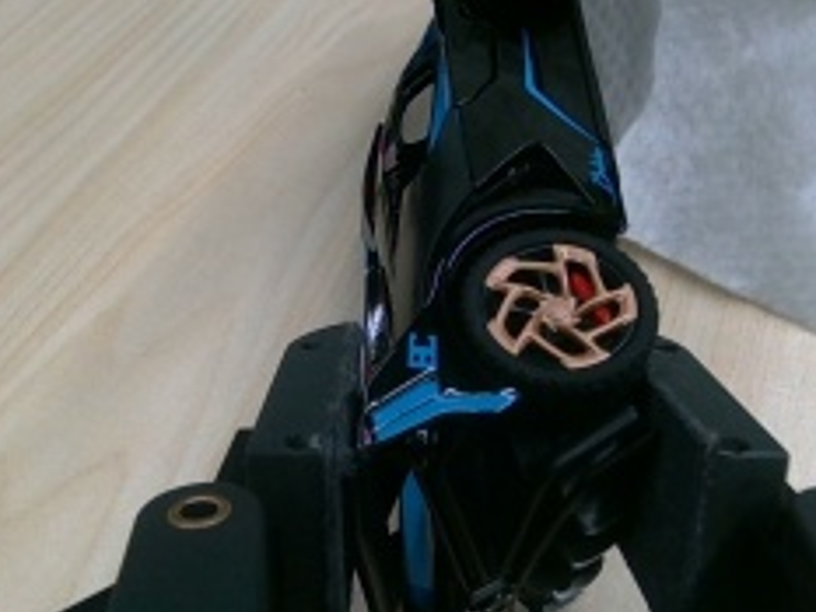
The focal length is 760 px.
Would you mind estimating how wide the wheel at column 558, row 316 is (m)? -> About 0.019 m.
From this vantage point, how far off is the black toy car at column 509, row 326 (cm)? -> About 7.4 cm.
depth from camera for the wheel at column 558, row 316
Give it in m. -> About 0.072 m.
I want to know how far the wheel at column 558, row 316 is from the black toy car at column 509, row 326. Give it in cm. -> About 0.5 cm.
